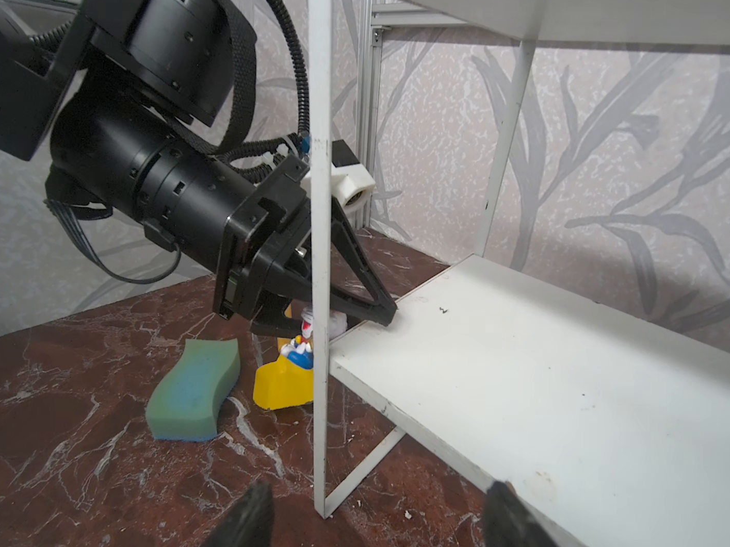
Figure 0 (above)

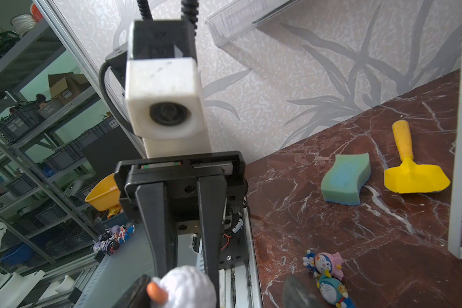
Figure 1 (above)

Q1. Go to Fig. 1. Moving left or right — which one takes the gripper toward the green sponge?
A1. right

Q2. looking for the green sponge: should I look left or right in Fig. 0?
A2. left

